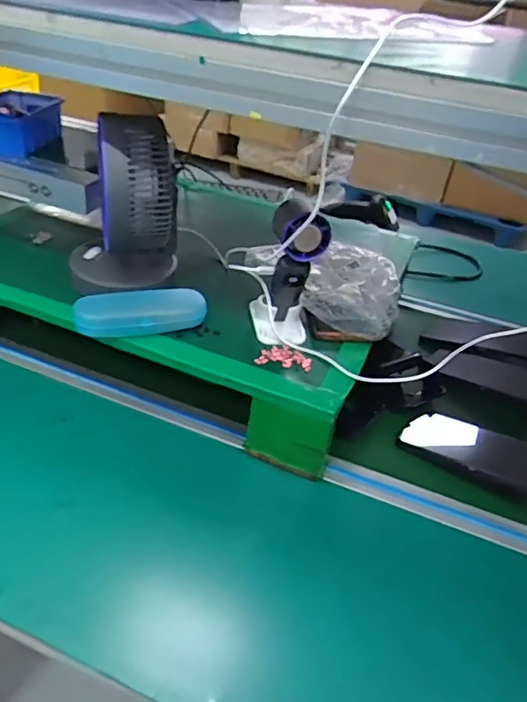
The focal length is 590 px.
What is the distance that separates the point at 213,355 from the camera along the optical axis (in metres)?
0.66

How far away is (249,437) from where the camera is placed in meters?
0.67

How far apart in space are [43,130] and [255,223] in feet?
1.22

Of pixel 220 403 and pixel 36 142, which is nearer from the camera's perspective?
pixel 220 403

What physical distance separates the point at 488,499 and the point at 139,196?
525 mm

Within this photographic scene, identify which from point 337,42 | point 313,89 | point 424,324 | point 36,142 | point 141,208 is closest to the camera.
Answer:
point 313,89

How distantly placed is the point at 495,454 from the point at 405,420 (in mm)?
128

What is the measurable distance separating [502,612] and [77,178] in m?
0.72

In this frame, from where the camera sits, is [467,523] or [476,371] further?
[476,371]

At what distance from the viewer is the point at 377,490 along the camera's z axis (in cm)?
66.5

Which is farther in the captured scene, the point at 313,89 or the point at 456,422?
the point at 456,422

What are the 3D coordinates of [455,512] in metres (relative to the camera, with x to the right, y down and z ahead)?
(0.207, 0.176, 0.648)

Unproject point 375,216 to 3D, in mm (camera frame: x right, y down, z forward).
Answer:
(220, -267, 1202)

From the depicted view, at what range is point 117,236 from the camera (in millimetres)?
673

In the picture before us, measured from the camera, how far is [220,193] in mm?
1058

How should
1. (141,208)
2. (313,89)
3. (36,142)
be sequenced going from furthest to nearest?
(36,142), (141,208), (313,89)

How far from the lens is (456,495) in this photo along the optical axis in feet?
2.18

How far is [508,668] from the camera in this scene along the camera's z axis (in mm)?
636

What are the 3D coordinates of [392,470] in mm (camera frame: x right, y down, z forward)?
(146, 139, 684)

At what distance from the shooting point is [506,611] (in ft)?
2.06

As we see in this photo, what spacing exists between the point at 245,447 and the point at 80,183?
1.297 ft

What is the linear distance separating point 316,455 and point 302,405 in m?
0.06

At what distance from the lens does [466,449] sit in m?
0.66
